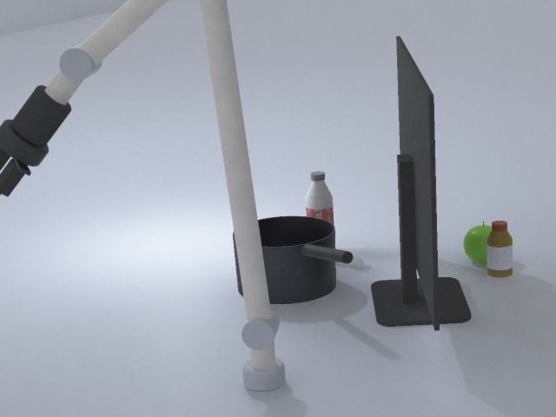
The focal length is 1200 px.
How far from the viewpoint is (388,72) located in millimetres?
4575

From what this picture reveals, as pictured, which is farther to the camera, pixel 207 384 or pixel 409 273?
pixel 409 273

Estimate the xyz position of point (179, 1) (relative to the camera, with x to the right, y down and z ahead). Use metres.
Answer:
(-0.606, -1.273, 7.370)

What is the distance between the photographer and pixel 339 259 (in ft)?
6.896

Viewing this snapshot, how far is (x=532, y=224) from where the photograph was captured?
2653mm

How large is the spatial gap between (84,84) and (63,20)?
83.38 inches

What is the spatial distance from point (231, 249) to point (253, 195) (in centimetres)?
77.9

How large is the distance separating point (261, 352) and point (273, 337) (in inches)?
1.49

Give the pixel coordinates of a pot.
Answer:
(297, 262)

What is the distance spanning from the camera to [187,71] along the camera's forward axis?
4.869 meters

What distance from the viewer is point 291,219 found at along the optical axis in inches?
95.49

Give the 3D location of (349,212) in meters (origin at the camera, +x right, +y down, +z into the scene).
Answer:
(0.169, 0.009, 2.827)

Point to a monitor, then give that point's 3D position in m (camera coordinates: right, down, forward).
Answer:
(417,216), at (0.247, 0.015, 2.128)

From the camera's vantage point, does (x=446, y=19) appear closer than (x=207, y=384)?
No

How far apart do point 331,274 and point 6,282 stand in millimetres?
690

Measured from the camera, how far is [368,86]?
4.329 meters

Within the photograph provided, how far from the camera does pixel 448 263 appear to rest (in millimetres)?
2438

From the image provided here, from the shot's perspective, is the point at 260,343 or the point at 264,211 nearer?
the point at 260,343

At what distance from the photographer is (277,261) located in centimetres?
224.7
